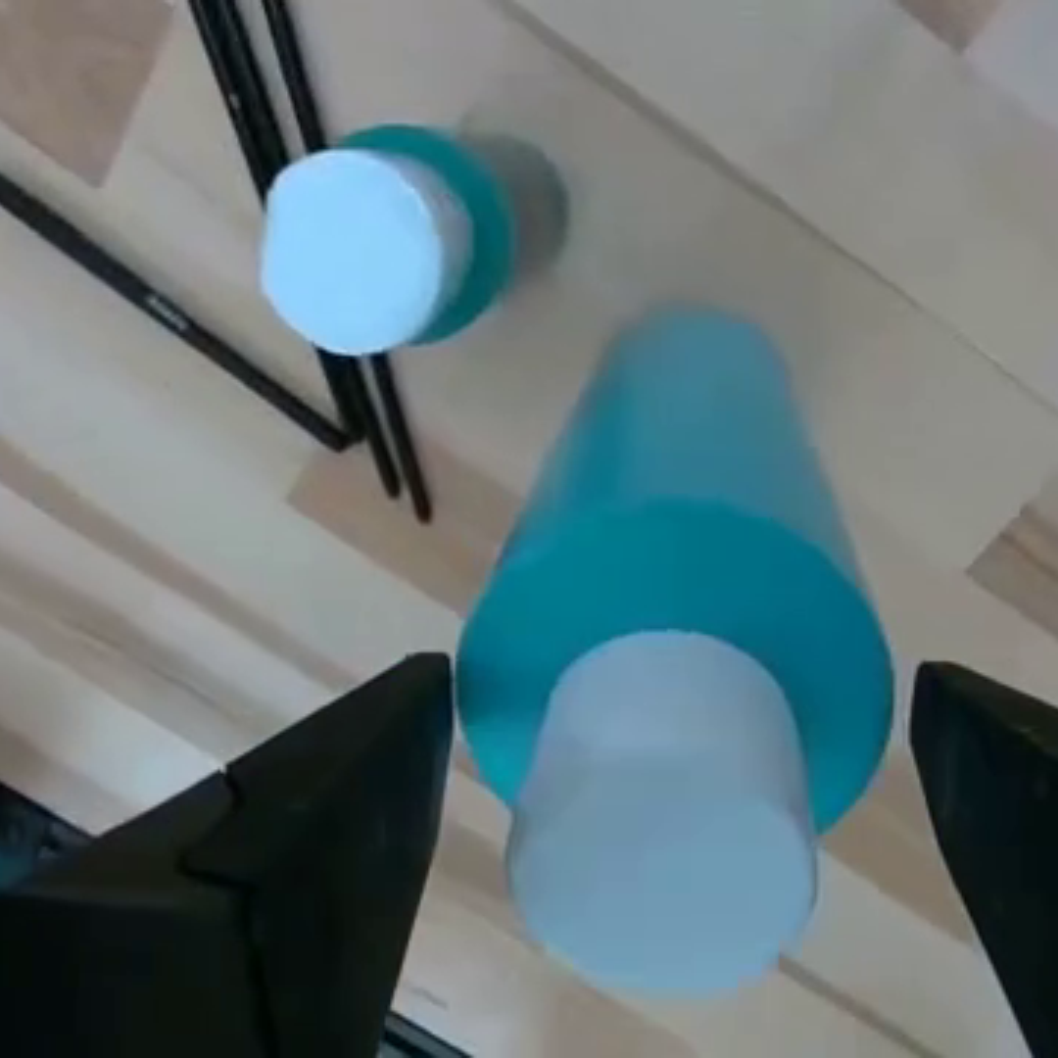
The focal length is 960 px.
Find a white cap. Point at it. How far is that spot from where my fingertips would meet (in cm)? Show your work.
Where the fingertips would meet: pixel (688, 698), depth ≈ 10.9 cm
White cap: pixel (665, 839), depth ≈ 7.9 cm
Ahead = object depth − fingertip depth = 7.9 − 10.9 = -3.0 cm
Right of the fingertips ≈ -0.5 cm
Down from the fingertips ≈ 0.7 cm
Distance = √(ahead² + right² + down²) = √((-3.0)² + (-0.5)² + 0.7²) = 3.1 cm
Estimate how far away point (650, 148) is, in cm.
21.0
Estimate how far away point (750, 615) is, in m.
0.10
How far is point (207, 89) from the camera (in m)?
0.21
